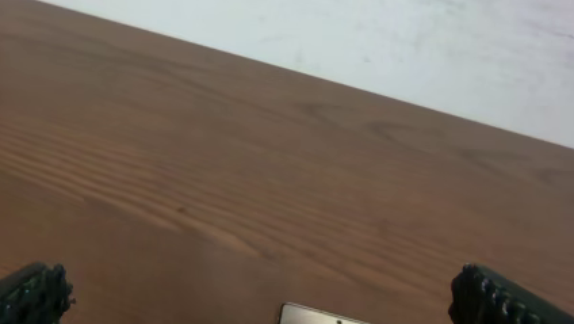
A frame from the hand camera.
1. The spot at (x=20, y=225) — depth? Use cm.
29.4 centimetres
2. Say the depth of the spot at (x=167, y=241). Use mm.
316 millimetres
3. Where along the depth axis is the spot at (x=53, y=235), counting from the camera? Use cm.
29.5 centimetres
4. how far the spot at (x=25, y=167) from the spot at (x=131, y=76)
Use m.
0.192 metres
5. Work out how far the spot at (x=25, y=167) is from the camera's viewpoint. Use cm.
33.9 centimetres
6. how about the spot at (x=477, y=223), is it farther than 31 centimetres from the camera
Yes
